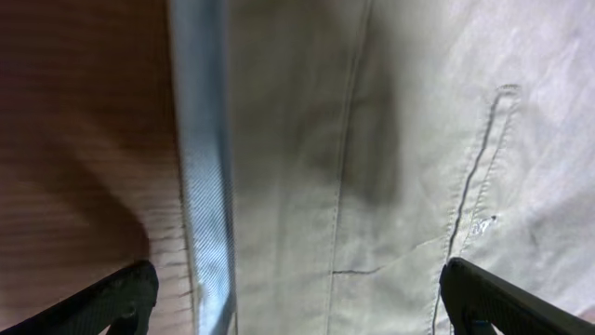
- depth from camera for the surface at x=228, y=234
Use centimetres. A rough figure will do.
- About 11 cm.
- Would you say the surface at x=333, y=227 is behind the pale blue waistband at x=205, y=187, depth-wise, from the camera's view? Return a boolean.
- True
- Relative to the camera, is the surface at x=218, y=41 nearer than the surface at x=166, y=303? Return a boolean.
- True
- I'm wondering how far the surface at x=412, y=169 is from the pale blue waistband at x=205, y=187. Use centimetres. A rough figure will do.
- About 8 cm.
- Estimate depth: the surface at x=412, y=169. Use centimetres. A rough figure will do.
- About 13 cm.
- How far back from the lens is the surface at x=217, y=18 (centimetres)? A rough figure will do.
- About 8 cm.
